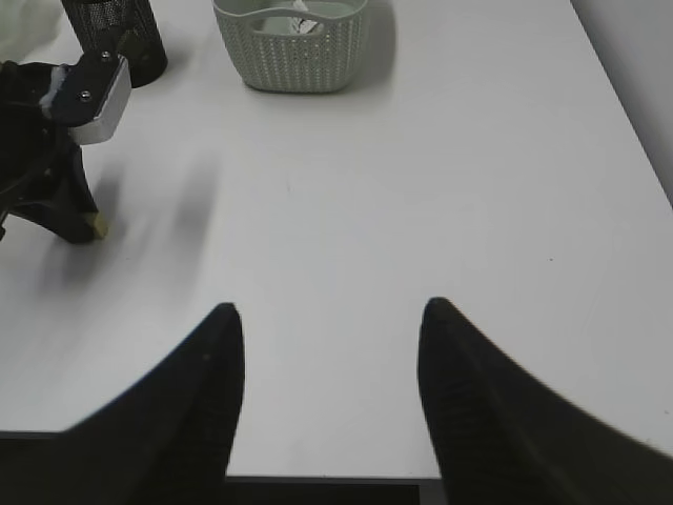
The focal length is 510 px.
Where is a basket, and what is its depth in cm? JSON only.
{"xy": [274, 58], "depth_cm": 48.6}
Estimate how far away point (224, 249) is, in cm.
40.9
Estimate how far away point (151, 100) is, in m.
0.526
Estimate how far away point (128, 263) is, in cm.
40.3
